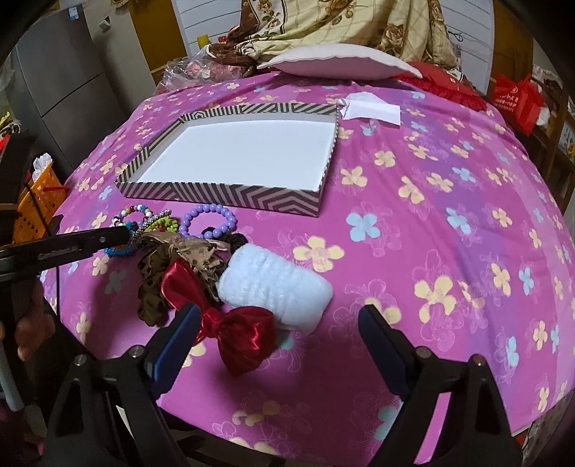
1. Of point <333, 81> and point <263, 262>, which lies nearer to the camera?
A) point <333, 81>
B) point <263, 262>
B
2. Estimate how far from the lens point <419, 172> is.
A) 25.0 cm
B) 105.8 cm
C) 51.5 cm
A
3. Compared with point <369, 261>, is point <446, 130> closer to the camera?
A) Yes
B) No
B
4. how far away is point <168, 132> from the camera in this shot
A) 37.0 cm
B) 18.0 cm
A
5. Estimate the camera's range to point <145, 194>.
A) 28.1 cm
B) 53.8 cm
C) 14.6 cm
A
